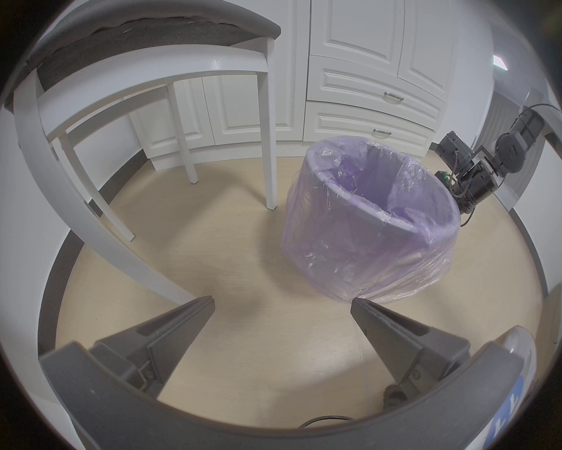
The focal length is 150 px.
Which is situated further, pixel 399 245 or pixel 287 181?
pixel 287 181

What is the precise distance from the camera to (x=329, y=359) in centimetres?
21.7

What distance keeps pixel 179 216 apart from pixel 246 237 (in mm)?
257

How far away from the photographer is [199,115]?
501 mm

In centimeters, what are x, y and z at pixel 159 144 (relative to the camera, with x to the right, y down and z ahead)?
(-58.5, -39.3, 55.8)

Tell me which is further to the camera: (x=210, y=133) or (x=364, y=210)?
(x=210, y=133)

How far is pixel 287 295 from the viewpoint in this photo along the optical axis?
301 mm

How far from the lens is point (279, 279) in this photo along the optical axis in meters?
0.33

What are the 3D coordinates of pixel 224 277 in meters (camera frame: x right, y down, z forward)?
(-0.129, 0.117, 0.324)

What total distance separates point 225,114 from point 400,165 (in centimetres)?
64.0

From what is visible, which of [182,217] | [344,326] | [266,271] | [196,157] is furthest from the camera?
[196,157]

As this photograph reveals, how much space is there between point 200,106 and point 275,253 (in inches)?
25.37

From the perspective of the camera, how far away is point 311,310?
0.28 meters

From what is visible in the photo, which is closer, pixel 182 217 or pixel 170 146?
pixel 182 217

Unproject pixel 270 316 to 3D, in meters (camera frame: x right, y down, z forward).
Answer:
(-0.020, 0.180, 0.273)

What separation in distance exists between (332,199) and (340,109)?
63.9 centimetres

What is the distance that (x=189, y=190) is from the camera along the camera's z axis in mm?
537

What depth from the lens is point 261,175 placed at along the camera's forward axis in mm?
594

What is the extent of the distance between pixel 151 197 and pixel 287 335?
713 mm

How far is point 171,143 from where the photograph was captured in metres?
0.57

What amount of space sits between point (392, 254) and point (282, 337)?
0.25 meters

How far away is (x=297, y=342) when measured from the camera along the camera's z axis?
242 mm

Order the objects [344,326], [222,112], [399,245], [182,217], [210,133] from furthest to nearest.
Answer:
[210,133], [222,112], [182,217], [344,326], [399,245]
